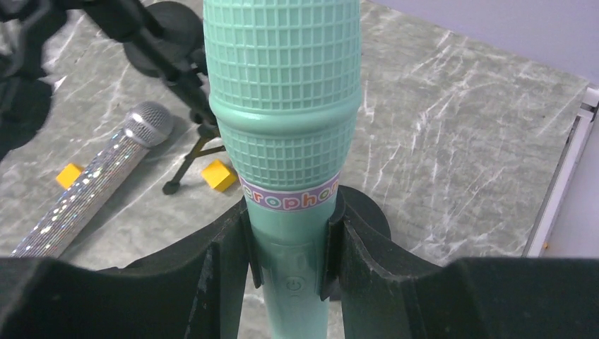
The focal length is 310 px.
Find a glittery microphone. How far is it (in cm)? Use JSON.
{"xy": [144, 132], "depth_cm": 34.0}
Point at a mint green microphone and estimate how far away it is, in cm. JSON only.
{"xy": [283, 44], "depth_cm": 6.9}
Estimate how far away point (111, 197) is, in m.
0.369
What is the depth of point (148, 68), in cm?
39.2
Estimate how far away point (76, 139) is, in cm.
39.4
